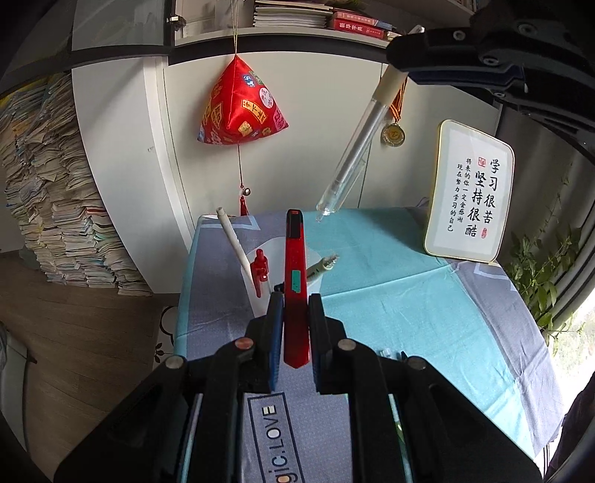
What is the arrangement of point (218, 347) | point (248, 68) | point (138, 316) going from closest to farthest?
point (218, 347), point (248, 68), point (138, 316)

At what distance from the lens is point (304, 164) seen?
1.896 ft

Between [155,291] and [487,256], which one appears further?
[155,291]

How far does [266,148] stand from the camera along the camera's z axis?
533 millimetres

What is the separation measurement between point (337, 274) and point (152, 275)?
70.3cm

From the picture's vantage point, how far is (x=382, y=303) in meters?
0.287

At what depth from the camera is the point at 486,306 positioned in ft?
0.895

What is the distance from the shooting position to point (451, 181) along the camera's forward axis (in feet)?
1.024

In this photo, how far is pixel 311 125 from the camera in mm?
508

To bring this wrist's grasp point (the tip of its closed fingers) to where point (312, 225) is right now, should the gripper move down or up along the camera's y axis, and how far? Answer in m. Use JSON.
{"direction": "up", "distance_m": 0.066}

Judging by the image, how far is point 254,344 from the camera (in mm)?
78

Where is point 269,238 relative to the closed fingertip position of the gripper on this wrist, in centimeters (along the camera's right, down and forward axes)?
(-4.9, -4.2, 24.3)

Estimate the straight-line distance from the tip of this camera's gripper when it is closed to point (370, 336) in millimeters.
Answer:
170

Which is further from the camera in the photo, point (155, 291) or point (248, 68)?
point (155, 291)

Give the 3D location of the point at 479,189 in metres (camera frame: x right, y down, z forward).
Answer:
(0.322, -0.096, 0.306)

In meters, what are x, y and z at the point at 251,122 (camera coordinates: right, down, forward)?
(-0.086, -0.217, 0.366)

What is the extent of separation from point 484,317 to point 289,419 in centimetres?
32.1

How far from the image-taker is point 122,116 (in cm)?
33.7

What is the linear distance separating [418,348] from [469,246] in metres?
0.233

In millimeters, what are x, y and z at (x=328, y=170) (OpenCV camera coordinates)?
(82, -199, 601)

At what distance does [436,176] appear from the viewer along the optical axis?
0.315 m

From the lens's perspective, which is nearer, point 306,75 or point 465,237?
point 465,237

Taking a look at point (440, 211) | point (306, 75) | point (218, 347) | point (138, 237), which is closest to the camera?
point (218, 347)

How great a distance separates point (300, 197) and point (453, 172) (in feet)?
1.398

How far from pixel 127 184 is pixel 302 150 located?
0.472 meters

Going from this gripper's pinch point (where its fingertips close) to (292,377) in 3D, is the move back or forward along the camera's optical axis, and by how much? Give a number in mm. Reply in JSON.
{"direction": "forward", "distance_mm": 84}

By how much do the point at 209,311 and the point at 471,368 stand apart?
35.9 cm
